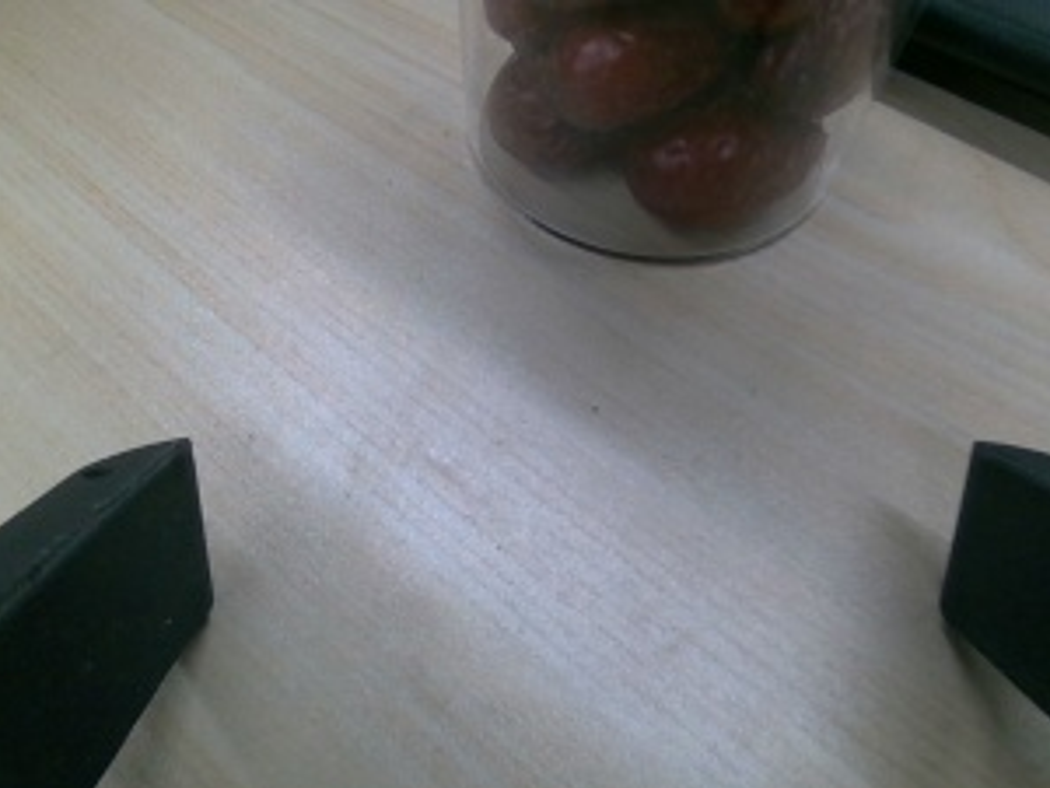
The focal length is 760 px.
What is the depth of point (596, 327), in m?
0.116
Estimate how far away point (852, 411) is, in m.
0.109
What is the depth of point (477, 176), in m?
0.130
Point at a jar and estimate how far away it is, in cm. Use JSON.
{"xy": [663, 110], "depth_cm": 9.8}
